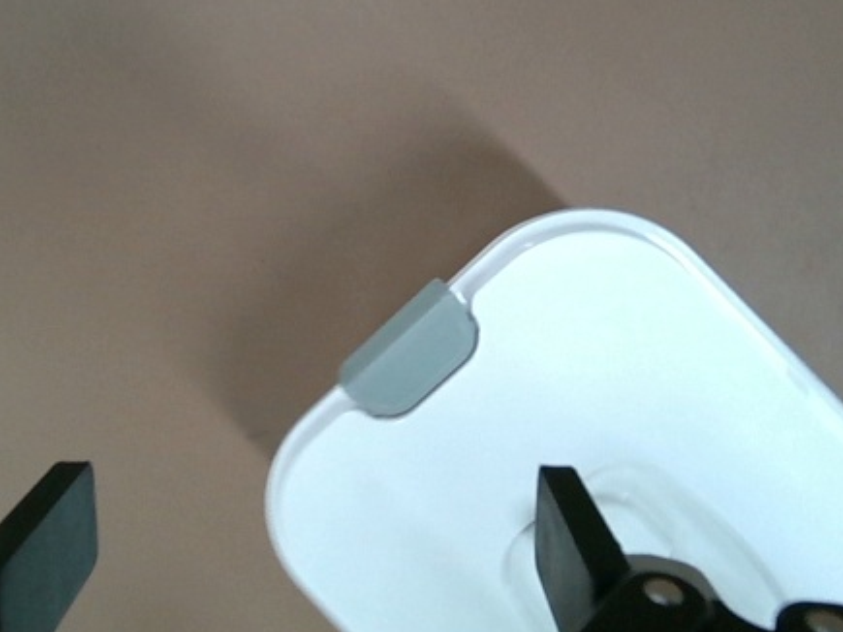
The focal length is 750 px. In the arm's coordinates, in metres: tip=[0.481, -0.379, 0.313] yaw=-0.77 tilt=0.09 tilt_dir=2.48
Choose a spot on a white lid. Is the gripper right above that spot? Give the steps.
White lid: at (621, 367)
Where the gripper would land: (392, 269)
Error right in the image ≈ 0.106 m
Error up in the image ≈ -0.019 m
Image right, in the arm's axes = (cos(yaw), sin(yaw)) = (cos(-0.77), sin(-0.77)) = (0.718, -0.696)
Image up, in the arm's axes = (-sin(yaw), cos(yaw)) = (0.696, 0.718)
Move = error right * image right + error up * image up = 0.106 * (0.718, -0.696) + (-0.019) * (0.696, 0.718) = (0.063, -0.087) m
Goal = tip + move = (0.481, -0.379) + (0.063, -0.087) = (0.544, -0.466) m
Distance to move = sqrt(0.063^2 + (-0.087)^2) = 0.107 m
Lined up (within 0.02 m)? 0.107 >= 0.02, so no
